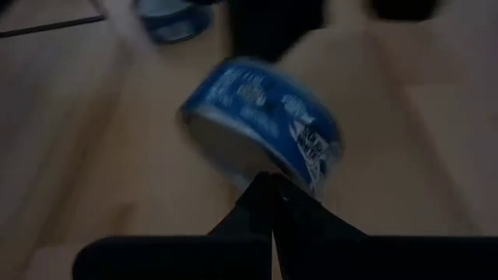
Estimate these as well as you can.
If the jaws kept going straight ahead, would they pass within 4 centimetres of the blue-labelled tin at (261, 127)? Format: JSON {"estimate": true}
